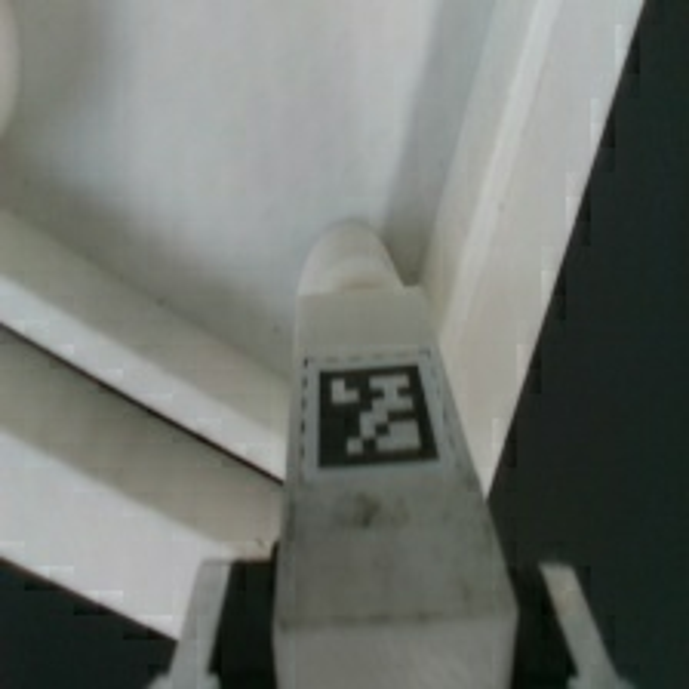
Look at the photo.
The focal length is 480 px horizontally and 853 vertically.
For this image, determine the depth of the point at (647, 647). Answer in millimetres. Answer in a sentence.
Its depth is about 202 millimetres.

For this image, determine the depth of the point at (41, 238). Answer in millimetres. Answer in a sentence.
Its depth is about 139 millimetres.

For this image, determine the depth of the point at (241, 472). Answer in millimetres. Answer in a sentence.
Its depth is about 151 millimetres.

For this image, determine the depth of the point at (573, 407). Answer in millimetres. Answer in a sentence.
Its depth is about 176 millimetres.

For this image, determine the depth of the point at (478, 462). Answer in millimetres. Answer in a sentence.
Its depth is about 144 millimetres.

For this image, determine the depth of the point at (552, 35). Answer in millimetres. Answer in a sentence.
Its depth is about 123 millimetres.

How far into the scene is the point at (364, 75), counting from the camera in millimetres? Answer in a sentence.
It's 144 millimetres away.

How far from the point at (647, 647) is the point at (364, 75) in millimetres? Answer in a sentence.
That's roughly 176 millimetres.

